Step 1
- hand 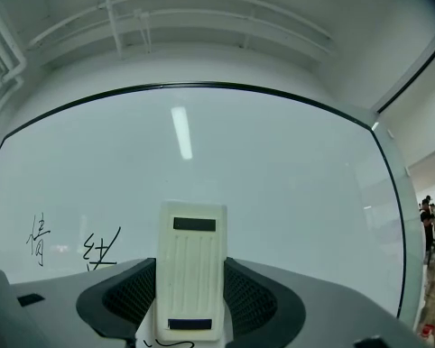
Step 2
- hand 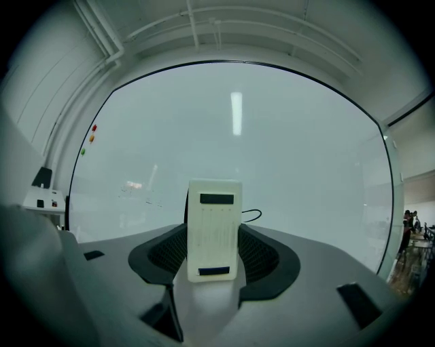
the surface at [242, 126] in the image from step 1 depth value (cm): 17.8
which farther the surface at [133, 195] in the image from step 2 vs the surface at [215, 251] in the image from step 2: surface at [133, 195] in the image from step 2
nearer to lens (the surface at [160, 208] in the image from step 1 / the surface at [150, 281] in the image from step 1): surface at [150, 281] in the image from step 1
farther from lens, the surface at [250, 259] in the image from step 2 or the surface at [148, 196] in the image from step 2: surface at [148, 196] in the image from step 2
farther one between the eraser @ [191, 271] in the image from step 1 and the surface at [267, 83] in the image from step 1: surface at [267, 83] in the image from step 1
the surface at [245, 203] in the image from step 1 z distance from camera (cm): 13.4
